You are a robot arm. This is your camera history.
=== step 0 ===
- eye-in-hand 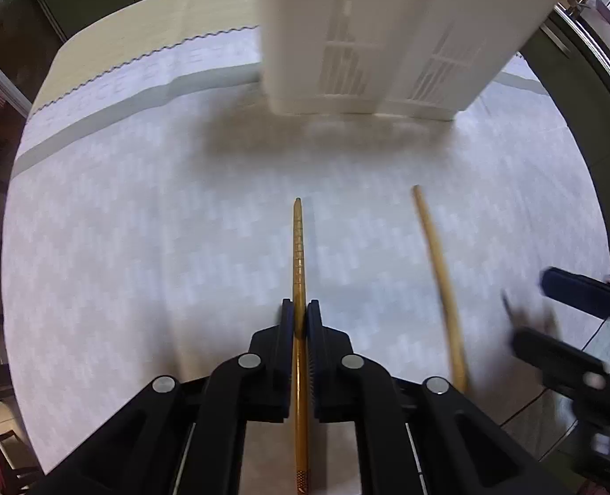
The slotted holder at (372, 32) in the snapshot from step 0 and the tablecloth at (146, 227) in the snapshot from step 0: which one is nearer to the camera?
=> the slotted holder
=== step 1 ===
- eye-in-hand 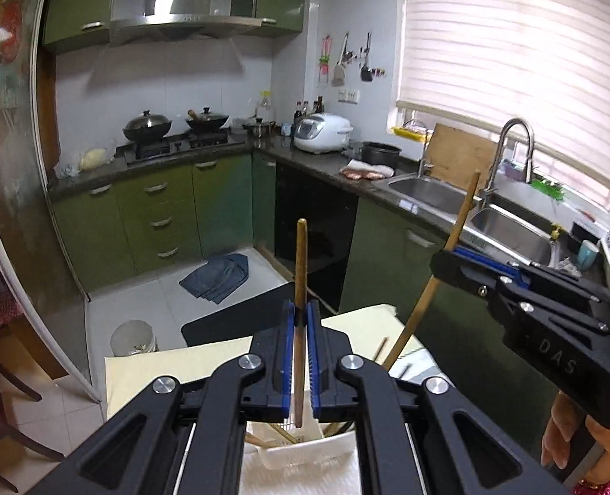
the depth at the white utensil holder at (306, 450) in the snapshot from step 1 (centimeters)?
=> around 22.7 centimetres
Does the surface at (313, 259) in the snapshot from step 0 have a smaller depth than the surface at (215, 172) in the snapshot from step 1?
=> yes
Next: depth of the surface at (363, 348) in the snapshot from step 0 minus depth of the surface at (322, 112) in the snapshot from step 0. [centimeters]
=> around -2.1 centimetres
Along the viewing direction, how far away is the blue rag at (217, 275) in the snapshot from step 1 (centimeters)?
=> around 175.3 centimetres
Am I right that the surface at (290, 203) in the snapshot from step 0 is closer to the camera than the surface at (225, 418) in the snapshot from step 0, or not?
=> no
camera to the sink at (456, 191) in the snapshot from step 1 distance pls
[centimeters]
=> around 111.7 centimetres
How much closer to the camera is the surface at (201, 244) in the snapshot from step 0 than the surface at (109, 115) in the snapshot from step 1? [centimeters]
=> 121.1 centimetres
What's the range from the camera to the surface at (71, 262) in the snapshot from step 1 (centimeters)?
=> around 118.3 centimetres
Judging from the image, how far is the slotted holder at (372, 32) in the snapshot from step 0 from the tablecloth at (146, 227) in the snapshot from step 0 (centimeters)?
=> around 14.9 centimetres
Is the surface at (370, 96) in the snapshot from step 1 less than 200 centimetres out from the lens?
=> yes
